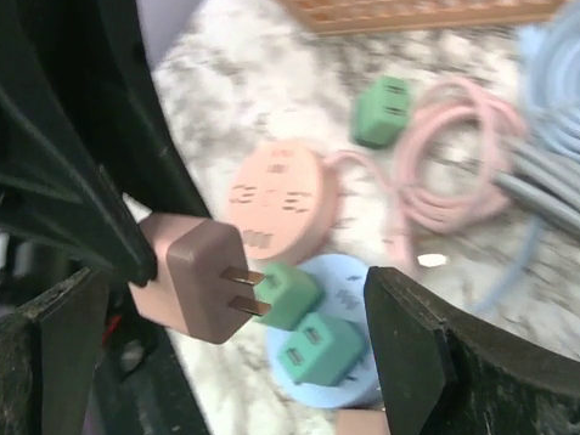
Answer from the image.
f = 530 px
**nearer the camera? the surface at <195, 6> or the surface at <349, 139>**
the surface at <349, 139>

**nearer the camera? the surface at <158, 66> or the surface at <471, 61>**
the surface at <471, 61>

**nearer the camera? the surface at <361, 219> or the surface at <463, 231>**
the surface at <463, 231>

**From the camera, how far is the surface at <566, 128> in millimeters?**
302 mm

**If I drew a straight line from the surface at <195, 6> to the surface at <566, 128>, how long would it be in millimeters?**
561 mm

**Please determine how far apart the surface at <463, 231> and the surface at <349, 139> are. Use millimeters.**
134 mm

